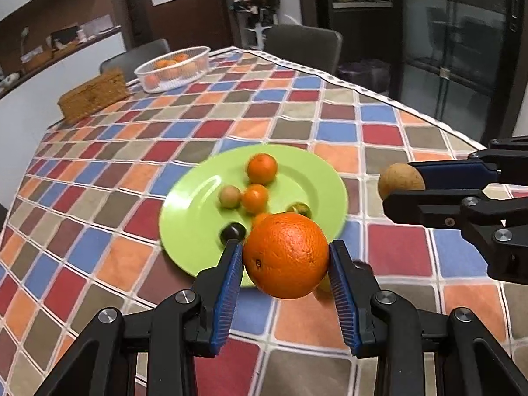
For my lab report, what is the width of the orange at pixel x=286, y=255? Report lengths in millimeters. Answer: 37 mm
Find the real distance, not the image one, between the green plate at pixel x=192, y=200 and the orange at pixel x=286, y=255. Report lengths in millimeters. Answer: 247 mm
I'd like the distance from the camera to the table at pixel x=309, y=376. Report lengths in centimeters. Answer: 17 cm
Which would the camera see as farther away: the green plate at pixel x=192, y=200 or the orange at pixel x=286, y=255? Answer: the green plate
